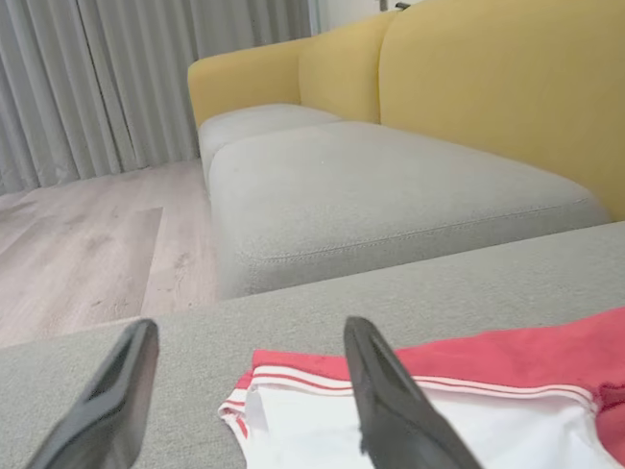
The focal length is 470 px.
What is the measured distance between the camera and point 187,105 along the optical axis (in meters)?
3.488

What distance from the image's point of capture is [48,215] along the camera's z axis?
2470 mm

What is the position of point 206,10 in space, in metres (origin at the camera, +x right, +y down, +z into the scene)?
(-0.736, -1.543, 3.351)

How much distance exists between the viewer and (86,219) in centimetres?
227.4

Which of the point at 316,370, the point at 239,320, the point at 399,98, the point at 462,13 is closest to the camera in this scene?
the point at 316,370

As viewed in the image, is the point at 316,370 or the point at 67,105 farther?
the point at 67,105

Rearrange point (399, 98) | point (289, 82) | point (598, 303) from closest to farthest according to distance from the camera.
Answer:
point (598, 303)
point (399, 98)
point (289, 82)

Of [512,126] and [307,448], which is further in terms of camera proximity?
[512,126]

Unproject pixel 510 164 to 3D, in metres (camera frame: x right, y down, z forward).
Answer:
(0.332, -0.115, 0.863)

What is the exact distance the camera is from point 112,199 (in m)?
2.629

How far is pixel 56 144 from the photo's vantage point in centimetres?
333.0

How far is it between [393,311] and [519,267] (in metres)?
0.126

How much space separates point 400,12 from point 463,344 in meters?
1.446

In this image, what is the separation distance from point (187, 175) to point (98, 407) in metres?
3.026

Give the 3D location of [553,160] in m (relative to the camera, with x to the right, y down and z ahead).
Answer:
(0.416, -0.126, 0.893)

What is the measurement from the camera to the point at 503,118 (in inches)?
39.94

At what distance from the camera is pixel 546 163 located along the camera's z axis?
0.907m

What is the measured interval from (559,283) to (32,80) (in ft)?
12.162

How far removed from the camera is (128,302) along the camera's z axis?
130.6 cm

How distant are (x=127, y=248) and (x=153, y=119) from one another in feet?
6.438

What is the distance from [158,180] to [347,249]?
2.600 m

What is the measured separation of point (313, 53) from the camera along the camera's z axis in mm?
2371

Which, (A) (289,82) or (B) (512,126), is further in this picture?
(A) (289,82)
